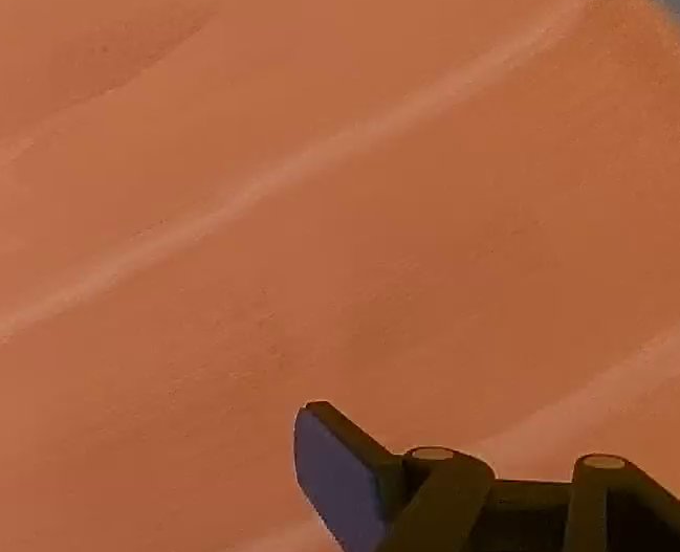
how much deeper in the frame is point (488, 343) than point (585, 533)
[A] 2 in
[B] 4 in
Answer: B
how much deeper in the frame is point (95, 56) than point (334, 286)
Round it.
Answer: 2 in
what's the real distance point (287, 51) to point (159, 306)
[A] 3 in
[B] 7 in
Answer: A
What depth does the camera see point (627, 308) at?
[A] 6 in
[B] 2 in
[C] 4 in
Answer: A
